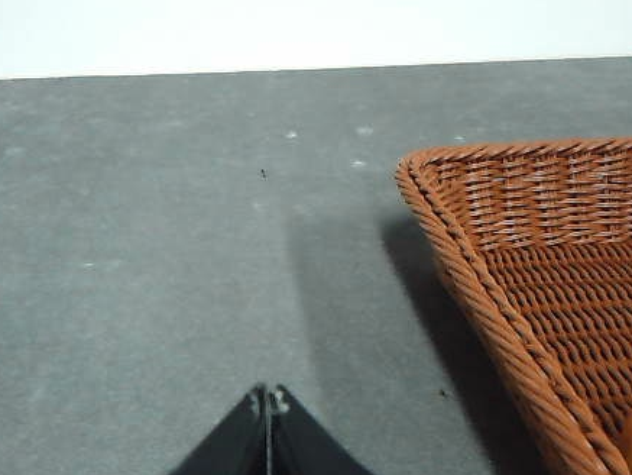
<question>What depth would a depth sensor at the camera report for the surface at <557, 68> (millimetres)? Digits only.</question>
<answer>748</answer>
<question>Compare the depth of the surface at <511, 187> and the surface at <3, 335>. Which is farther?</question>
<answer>surface at <511, 187></answer>
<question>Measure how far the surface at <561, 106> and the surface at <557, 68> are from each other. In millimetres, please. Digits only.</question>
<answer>123</answer>
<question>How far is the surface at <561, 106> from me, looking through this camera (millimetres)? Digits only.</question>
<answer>645</answer>
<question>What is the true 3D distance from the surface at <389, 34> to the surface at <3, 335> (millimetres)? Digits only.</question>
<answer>551</answer>
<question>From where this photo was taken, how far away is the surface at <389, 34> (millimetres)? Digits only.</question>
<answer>743</answer>
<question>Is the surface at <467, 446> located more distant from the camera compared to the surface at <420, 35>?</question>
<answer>no</answer>
